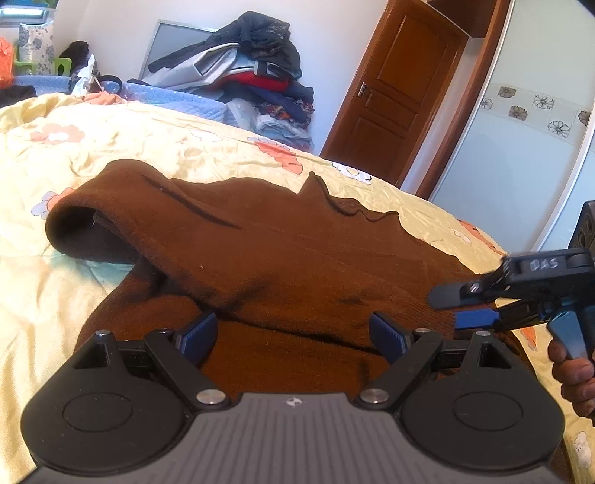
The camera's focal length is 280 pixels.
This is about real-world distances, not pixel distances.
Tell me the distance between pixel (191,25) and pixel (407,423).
258.9 centimeters
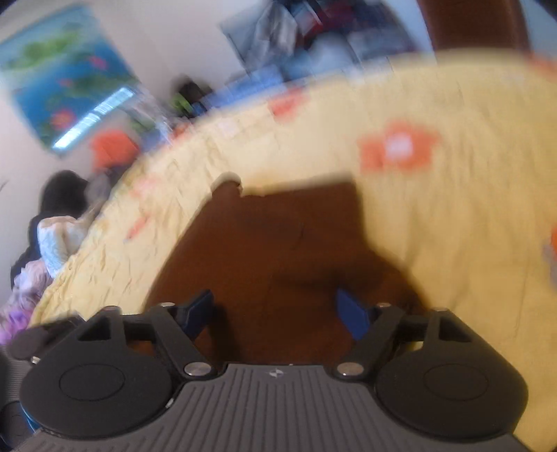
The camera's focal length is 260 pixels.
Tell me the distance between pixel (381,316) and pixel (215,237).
15.7 centimeters
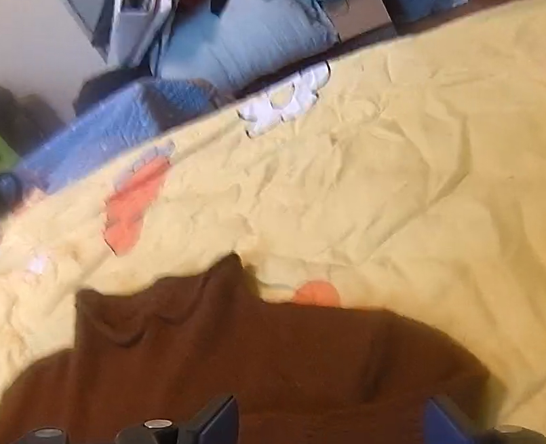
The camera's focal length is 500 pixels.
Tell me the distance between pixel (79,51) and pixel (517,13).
255.2 centimeters
